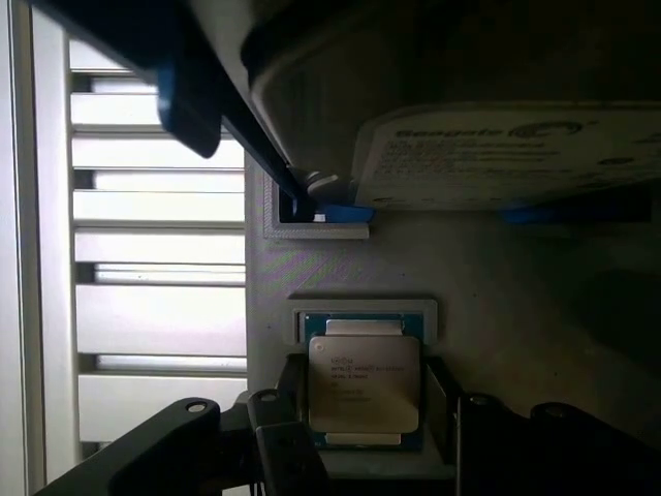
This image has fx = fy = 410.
Measured in 3D, the distance from the cpu at column 365, row 380 to the spot at column 230, row 173 is 3.9 in.
Measured in 3D, the distance from the spot at column 480, row 214 to the spot at column 153, row 114 is 5.5 in.
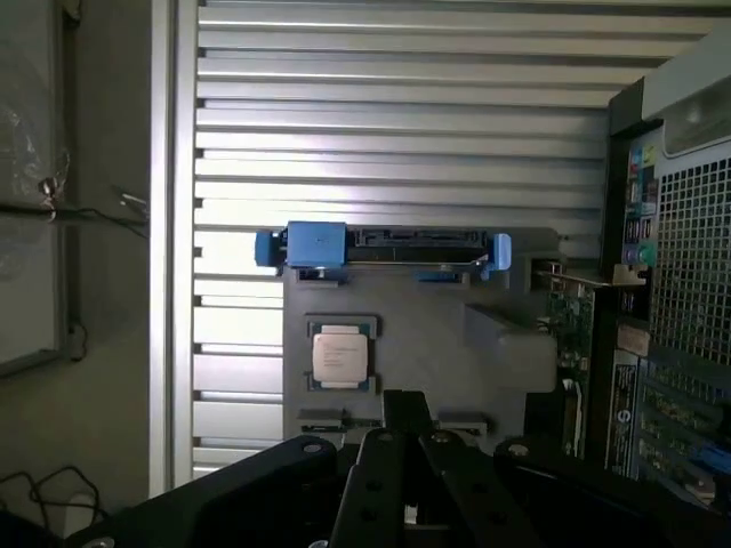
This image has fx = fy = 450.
Measured in 3D, the distance from the cpu at column 340, row 355 to the edge-on hard drive at column 384, row 246 is 6.3 in.
Measured in 3D, the distance from the computer case at column 685, row 228 to the spot at column 388, row 47 is 9.8 in.
